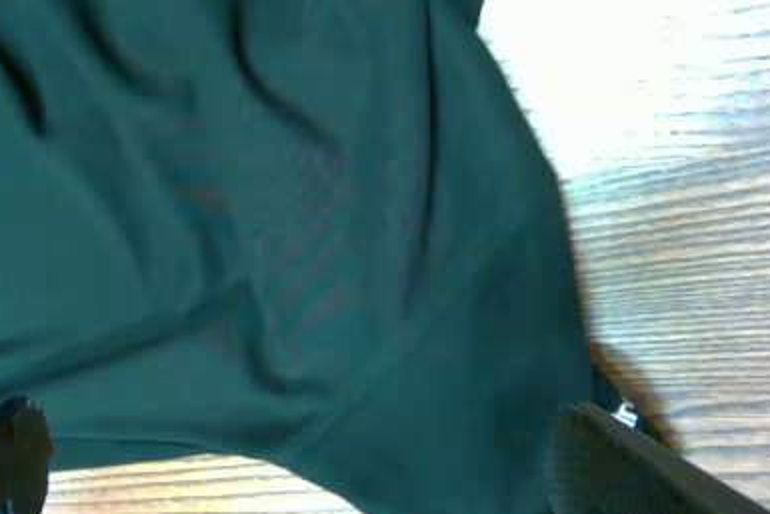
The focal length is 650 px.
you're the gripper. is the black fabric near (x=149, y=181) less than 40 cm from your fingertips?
yes
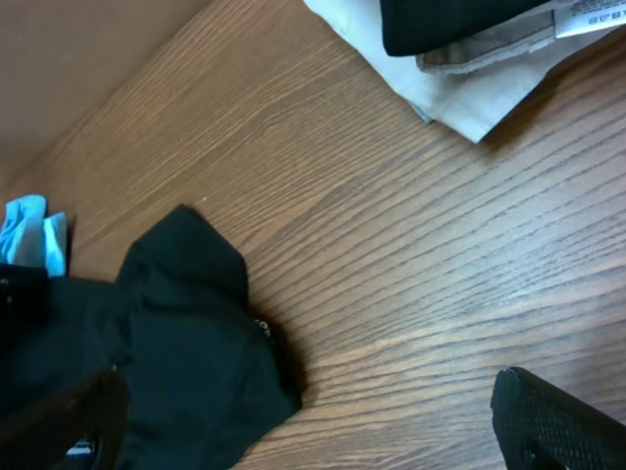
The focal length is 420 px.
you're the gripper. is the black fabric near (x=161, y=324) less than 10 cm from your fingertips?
no
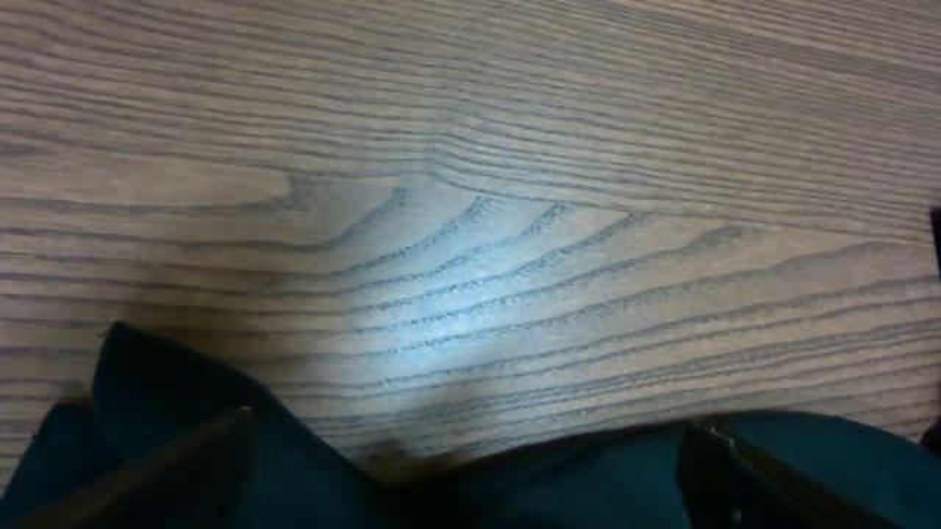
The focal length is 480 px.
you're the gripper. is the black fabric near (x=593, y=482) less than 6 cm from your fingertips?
no
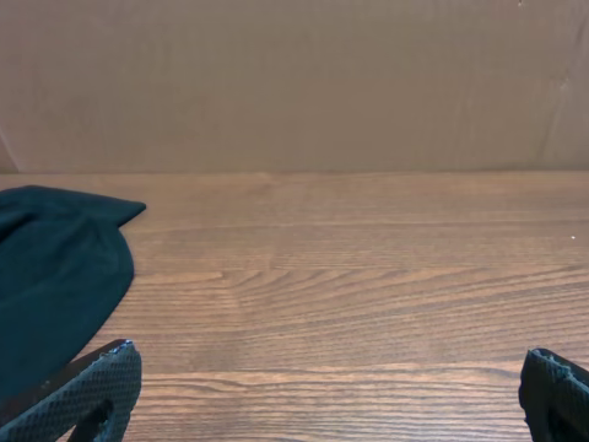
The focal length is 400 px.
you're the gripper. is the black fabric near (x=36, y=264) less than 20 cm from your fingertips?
no
